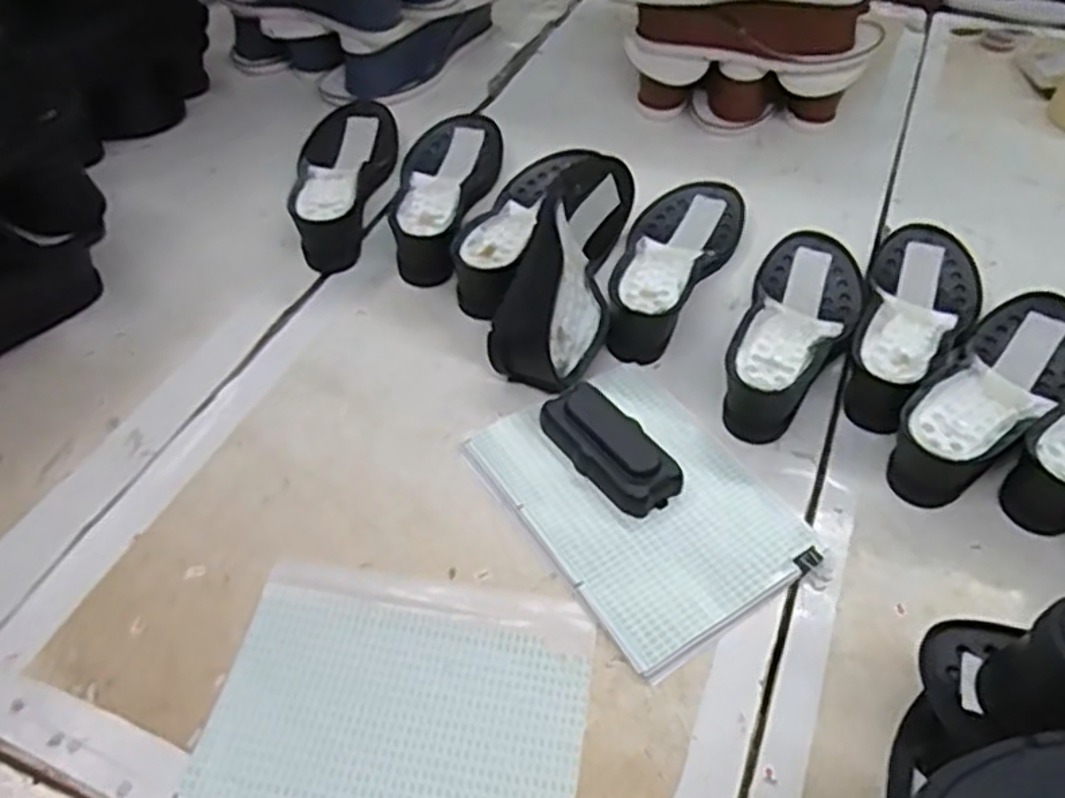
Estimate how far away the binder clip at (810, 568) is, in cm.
52.8
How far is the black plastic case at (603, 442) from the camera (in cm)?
57.4
